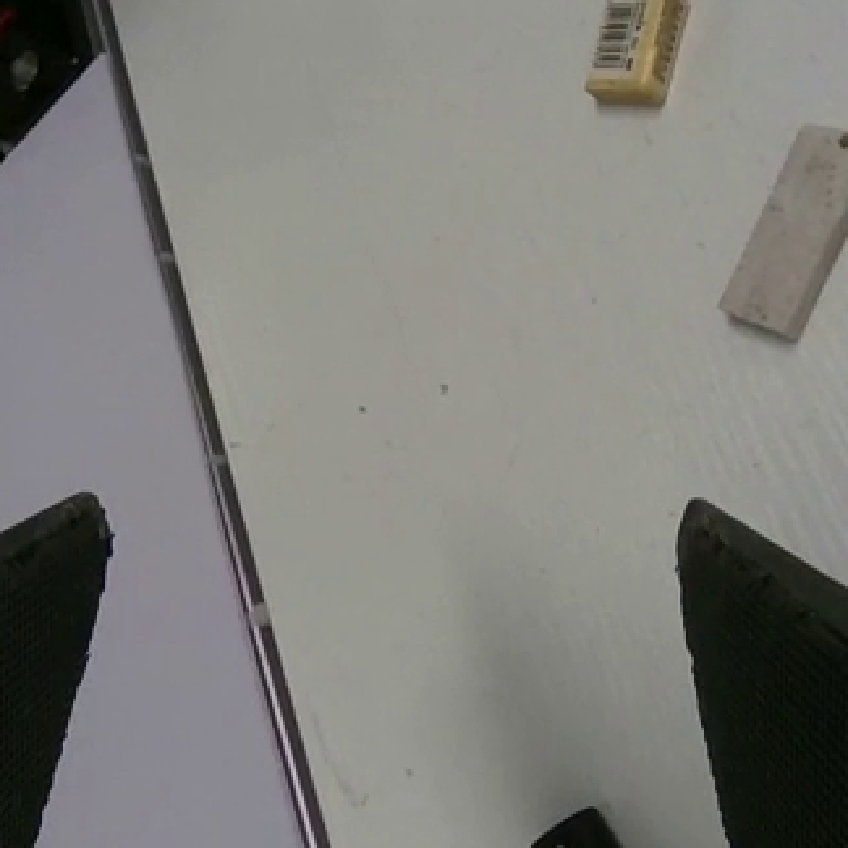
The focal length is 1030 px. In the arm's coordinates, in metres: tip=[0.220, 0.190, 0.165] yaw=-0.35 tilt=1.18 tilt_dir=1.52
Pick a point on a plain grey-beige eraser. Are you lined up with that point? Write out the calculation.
Plain grey-beige eraser: at (802, 234)
Spot straight below the gripper: (744, 562)
Error right in the image ~ 0.024 m
Error up in the image ~ 0.084 m
Image right, in the arm's axes = (cos(yaw), sin(yaw)) = (cos(-0.35), sin(-0.35)) = (0.939, -0.343)
Image up, in the arm's axes = (-sin(yaw), cos(yaw)) = (0.343, 0.939)
Move = error right * image right + error up * image up = 0.024 * (0.939, -0.343) + 0.084 * (0.343, 0.939) = (0.051, 0.071) m
New position = tip + move = (0.220, 0.190) + (0.051, 0.071) = (0.271, 0.261) m
Distance to move = sqrt(0.051**2 + 0.071**2) = 0.087 m
Lined up (within 0.02 m)? 0.087 >= 0.02, so no
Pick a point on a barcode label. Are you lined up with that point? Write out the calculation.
Barcode label: at (626, 14)
Spot straight below the gripper: (744, 562)
Error right in the image ~ -0.023 m
Error up in the image ~ 0.161 m
Image right, in the arm's axes = (cos(yaw), sin(yaw)) = (cos(-0.35), sin(-0.35)) = (0.939, -0.343)
Image up, in the arm's axes = (-sin(yaw), cos(yaw)) = (0.343, 0.939)
Move = error right * image right + error up * image up = -0.023 * (0.939, -0.343) + 0.161 * (0.343, 0.939) = (0.034, 0.159) m
New position = tip + move = (0.220, 0.190) + (0.034, 0.159) = (0.254, 0.349) m
Distance to move = sqrt(0.034**2 + 0.159**2) = 0.163 m
Lined up (within 0.02 m)? 0.163 >= 0.02, so no
